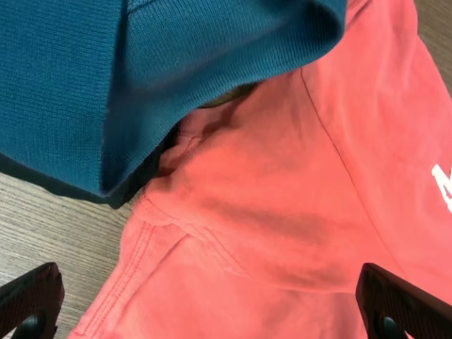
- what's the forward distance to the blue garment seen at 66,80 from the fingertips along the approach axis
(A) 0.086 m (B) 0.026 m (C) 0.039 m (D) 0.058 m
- C
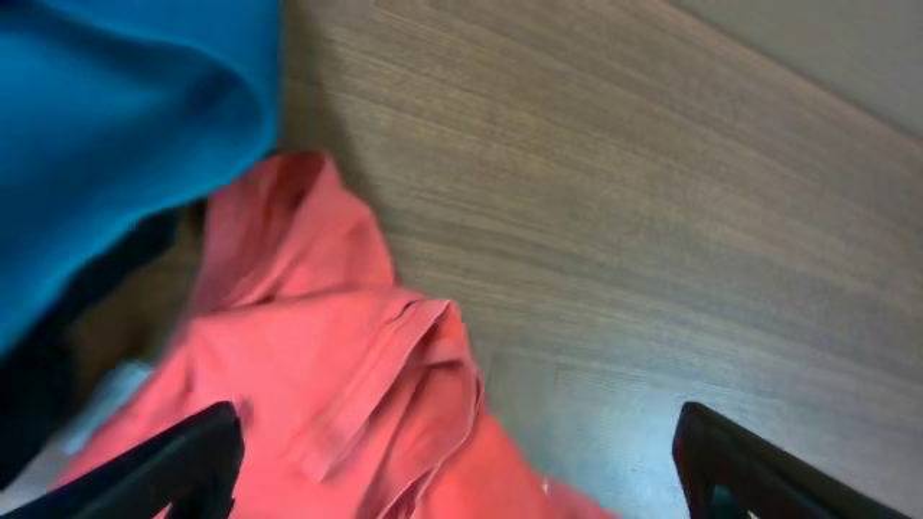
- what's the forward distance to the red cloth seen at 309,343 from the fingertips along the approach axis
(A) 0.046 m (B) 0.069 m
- B
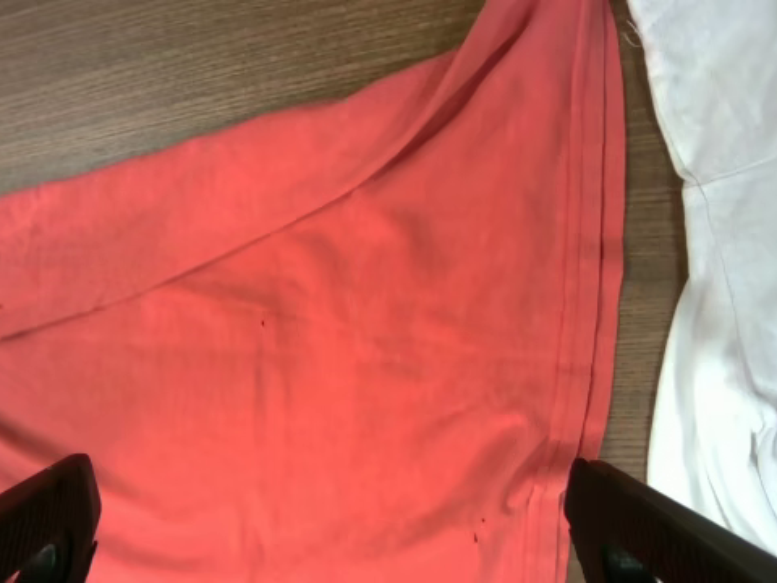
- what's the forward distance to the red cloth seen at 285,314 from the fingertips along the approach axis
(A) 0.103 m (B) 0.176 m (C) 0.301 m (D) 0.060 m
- B
